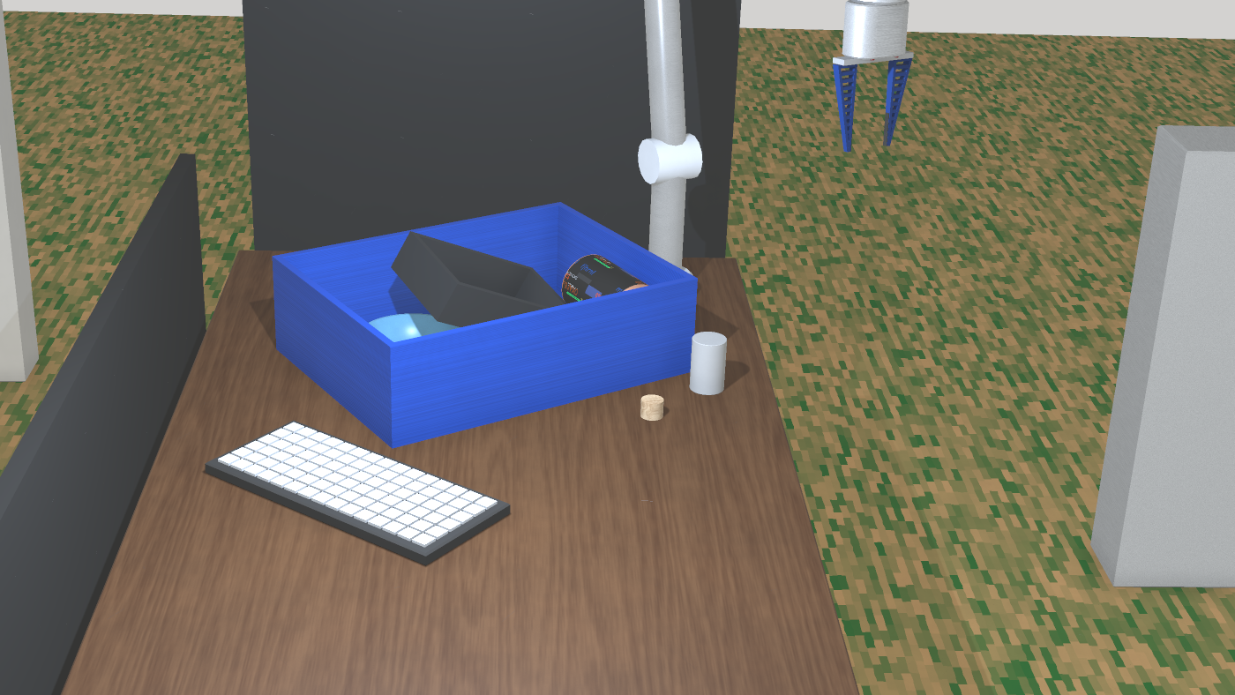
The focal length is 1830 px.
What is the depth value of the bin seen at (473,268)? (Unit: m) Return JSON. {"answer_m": 2.22}
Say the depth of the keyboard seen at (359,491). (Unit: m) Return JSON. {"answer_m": 1.85}
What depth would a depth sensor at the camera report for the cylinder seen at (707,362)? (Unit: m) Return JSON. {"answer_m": 2.11}
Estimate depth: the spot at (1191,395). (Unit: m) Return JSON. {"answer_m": 3.02}
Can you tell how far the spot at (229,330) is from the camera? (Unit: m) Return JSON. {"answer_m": 2.25}
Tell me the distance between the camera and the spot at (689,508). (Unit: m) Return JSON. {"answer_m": 1.87}
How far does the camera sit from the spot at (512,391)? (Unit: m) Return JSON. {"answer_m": 2.04}
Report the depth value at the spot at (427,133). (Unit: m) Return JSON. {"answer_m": 2.65}
